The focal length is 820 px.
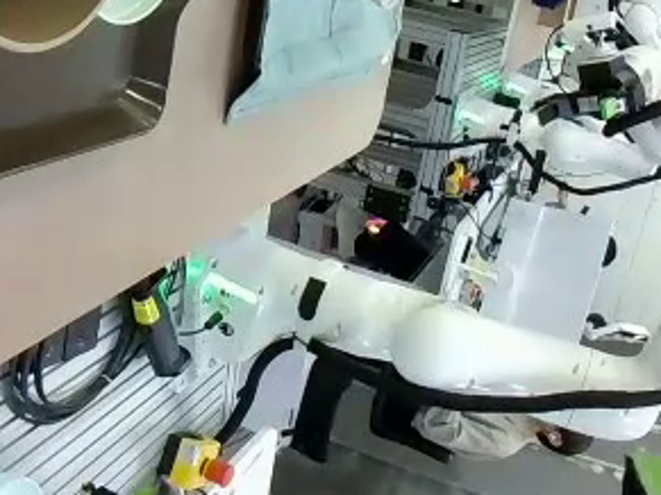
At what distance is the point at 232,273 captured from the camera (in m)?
1.122

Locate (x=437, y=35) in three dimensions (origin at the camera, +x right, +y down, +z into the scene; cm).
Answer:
(36.0, -71.9, 271.0)

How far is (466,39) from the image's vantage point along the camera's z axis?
2677 mm

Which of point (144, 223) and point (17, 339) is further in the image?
point (144, 223)

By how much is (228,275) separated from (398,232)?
2307 millimetres

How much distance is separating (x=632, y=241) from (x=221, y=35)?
474.3cm

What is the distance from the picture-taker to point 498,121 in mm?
2784

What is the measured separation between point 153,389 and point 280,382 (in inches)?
17.59

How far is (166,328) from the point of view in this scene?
99.4 centimetres

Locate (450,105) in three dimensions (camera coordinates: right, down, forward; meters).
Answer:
(0.393, -0.463, 2.644)

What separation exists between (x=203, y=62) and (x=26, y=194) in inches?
8.84

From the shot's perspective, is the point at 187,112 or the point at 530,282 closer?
the point at 187,112

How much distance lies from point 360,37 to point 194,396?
0.624m

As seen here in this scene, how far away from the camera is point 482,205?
2912mm

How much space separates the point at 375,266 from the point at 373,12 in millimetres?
2545

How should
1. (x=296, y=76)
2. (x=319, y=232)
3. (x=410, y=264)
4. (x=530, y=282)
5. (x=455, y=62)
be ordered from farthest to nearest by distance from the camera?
1. (x=319, y=232)
2. (x=410, y=264)
3. (x=530, y=282)
4. (x=455, y=62)
5. (x=296, y=76)

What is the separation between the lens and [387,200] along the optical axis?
9.534 feet

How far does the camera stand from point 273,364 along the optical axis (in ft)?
4.727

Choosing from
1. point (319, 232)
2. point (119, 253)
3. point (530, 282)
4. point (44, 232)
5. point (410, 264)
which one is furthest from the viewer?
point (319, 232)

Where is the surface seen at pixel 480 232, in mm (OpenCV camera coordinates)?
(541, -51, 2942)

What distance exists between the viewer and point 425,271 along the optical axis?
10.259ft

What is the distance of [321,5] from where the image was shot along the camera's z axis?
84.7 centimetres

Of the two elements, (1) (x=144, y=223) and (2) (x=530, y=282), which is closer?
(1) (x=144, y=223)
